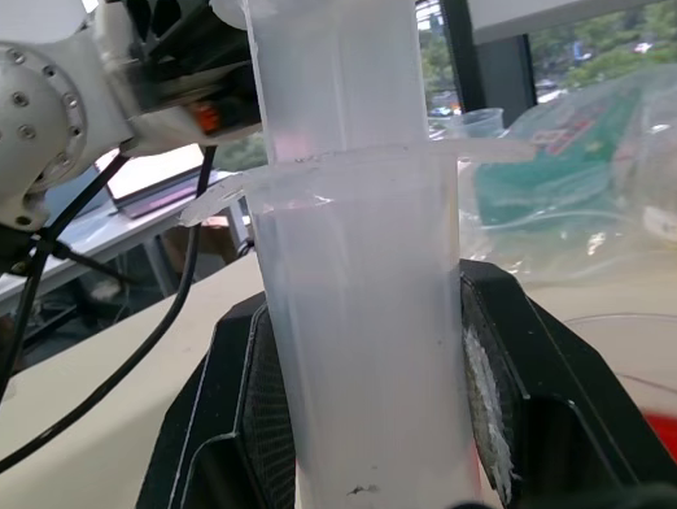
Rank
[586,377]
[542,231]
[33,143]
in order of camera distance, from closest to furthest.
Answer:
[586,377]
[33,143]
[542,231]

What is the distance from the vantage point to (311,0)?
75 mm

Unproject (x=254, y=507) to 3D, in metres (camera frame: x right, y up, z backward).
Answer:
(-0.010, -0.031, -0.061)

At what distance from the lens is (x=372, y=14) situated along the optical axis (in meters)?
0.076

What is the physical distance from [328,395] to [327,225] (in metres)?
0.027

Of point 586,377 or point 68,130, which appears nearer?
point 586,377

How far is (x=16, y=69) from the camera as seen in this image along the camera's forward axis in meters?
0.184

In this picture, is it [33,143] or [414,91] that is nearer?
[414,91]

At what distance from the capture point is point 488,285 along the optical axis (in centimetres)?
7.8

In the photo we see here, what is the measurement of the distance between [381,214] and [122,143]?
7.00 inches

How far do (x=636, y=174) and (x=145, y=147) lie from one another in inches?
15.37

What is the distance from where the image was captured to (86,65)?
0.625 feet

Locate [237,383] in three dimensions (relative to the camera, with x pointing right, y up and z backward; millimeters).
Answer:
(-13, -17, -66)

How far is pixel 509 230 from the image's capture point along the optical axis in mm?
444

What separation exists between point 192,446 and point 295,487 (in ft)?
0.068

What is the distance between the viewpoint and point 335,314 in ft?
0.252

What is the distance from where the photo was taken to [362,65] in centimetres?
7.8

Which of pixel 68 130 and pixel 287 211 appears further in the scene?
pixel 68 130

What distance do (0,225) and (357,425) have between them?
19.5 centimetres

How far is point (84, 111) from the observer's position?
19.6 cm

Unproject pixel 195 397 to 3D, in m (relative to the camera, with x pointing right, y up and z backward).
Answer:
(-0.019, -0.019, -0.065)

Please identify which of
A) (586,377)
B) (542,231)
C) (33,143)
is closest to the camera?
(586,377)

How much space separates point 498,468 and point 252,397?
0.114 feet
